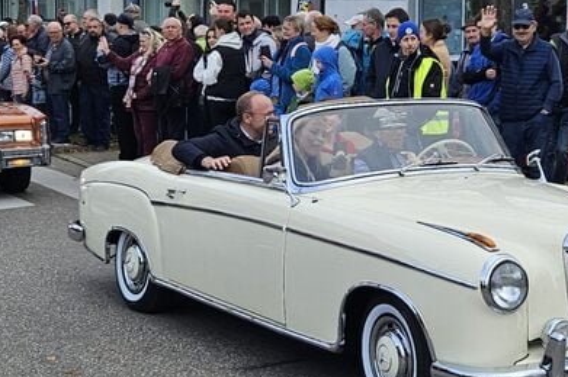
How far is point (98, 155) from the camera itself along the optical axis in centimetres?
1701

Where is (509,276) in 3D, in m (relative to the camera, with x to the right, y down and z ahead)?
(1.00, 0.39, 5.24)

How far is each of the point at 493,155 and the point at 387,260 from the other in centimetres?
165

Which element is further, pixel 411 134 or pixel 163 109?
pixel 163 109

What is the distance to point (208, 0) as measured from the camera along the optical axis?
33345 millimetres

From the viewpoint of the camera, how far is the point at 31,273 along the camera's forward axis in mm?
9405

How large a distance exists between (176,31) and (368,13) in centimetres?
228

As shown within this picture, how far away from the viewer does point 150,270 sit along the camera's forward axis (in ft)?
25.9

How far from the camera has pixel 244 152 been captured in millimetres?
7645

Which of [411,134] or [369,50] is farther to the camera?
[369,50]

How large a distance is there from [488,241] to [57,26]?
12.6 m

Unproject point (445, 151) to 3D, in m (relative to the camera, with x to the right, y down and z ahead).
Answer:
(0.94, -0.22, 6.89)

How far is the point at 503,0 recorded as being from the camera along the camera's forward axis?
13440 mm

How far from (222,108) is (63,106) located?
199 inches

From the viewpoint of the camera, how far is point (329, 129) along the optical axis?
6.77 meters

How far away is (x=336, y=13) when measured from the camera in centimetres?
2648

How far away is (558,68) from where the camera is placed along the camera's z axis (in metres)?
10.3

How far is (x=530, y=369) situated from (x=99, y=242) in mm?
4184

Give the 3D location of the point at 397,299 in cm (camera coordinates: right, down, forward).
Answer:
(54, 53, 567)

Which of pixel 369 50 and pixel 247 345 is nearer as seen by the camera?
pixel 247 345

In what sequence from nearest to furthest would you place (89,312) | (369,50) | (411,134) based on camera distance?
(411,134), (89,312), (369,50)

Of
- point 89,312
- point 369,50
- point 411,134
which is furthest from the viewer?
point 369,50

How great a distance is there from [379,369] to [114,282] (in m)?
3.73
